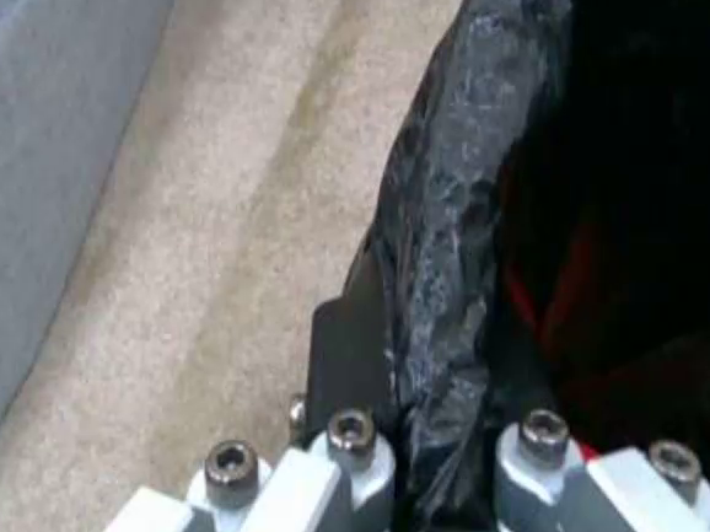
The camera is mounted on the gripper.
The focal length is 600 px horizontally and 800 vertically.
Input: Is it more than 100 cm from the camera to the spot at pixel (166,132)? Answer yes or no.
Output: no
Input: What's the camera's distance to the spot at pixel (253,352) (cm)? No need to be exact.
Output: Approximately 48 cm.
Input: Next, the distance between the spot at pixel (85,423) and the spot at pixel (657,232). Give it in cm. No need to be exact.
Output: I get 42 cm.
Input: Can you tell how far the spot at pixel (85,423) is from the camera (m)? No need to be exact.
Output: Approximately 0.46 m.
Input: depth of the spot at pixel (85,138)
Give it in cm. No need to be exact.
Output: 55 cm from the camera.
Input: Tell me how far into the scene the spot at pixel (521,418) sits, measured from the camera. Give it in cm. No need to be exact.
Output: It's 10 cm away.
